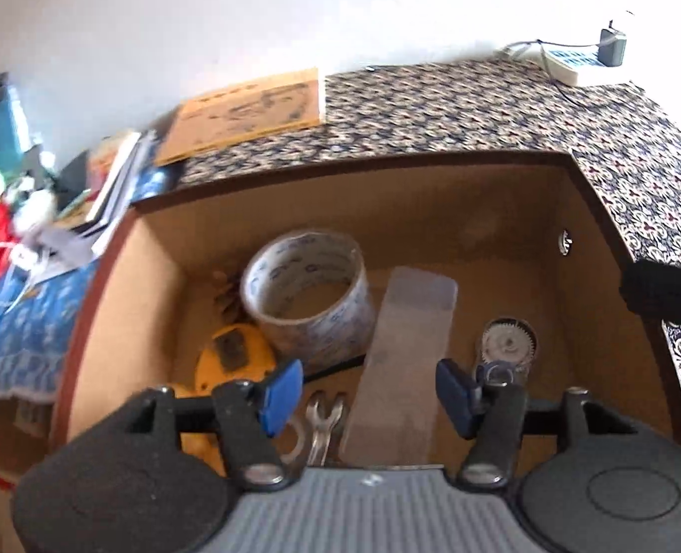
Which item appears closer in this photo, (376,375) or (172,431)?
(172,431)

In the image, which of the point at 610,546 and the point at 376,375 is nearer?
the point at 610,546

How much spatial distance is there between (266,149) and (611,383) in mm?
430

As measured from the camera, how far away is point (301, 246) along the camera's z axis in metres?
0.27

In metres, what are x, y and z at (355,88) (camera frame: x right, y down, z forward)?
(0.018, -0.280, 0.504)

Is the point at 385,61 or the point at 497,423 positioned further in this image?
the point at 385,61

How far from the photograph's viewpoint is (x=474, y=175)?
22.0cm

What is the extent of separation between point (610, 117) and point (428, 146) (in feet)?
0.95

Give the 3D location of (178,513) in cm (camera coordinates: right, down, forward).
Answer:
(-2.8, 3.9, 4.8)

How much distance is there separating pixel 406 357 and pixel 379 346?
1.9 cm

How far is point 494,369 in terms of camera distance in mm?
223

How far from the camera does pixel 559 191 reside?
216mm

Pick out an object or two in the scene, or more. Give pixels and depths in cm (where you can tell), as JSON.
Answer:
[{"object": "brown cardboard box", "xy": [114, 293], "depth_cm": 21.9}, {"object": "yellow tape measure", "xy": [234, 353], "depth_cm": 25.5}, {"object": "geared correction-tape dispenser", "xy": [508, 348], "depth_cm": 23.4}, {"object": "long clear plastic case", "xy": [404, 368]}, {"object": "steel wrench", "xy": [324, 423], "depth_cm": 21.5}]

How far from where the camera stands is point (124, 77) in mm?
503

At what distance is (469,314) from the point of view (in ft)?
0.85

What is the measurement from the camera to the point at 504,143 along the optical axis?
14.81 inches

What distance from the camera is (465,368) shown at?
238 mm

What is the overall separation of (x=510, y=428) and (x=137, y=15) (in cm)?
68.2
